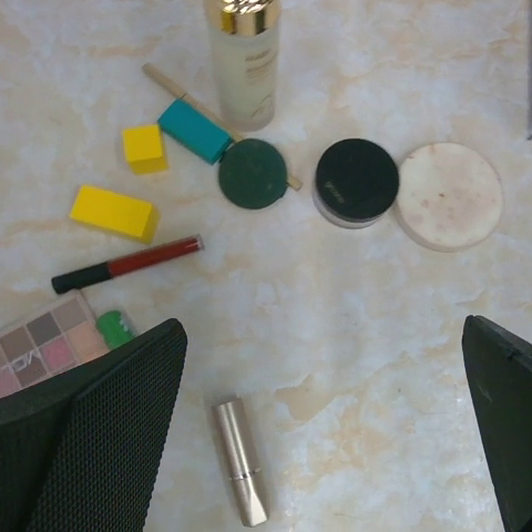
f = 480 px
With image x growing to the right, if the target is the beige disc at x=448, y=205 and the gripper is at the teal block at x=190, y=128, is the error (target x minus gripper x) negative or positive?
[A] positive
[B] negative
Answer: A
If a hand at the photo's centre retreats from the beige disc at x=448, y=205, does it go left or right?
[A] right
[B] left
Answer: B
